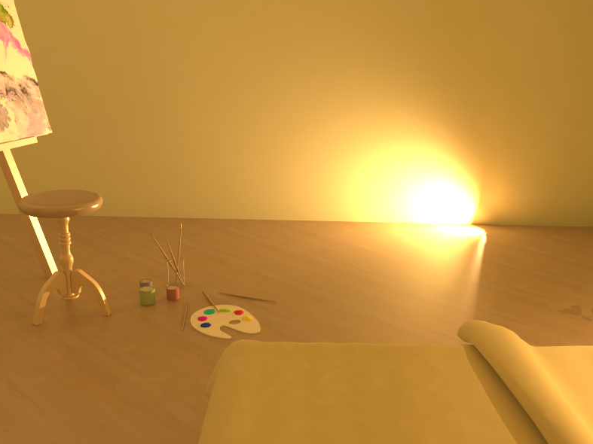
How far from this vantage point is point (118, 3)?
14.4 feet

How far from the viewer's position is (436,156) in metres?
4.63

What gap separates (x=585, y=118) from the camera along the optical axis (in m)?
4.55

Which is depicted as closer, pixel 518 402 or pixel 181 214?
pixel 518 402

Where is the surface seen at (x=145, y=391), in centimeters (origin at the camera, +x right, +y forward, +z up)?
(-56, 248, -63)

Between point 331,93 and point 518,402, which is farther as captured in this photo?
point 331,93

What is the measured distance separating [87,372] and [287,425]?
4.43ft

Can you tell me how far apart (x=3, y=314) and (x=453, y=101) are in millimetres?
3055

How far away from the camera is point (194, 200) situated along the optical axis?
4.74 m

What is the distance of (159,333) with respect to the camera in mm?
2960

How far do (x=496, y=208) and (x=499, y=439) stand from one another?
3.44m

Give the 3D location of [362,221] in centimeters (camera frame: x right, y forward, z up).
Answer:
(47, 477, 0)

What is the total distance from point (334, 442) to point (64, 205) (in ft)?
6.34

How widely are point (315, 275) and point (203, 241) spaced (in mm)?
905

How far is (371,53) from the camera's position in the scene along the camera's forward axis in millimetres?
4453

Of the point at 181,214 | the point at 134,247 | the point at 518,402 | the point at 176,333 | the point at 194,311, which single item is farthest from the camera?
the point at 181,214

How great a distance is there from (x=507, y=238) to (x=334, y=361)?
2.95 meters

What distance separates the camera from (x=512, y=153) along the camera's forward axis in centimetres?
462

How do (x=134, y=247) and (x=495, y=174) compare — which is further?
(x=495, y=174)

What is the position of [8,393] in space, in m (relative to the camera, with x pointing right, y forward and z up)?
(-1.05, 2.47, -0.62)

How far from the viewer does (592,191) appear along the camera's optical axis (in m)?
4.69

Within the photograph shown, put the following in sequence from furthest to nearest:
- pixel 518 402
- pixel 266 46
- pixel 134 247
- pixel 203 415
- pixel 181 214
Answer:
pixel 181 214, pixel 266 46, pixel 134 247, pixel 203 415, pixel 518 402

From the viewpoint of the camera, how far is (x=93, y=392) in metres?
2.47
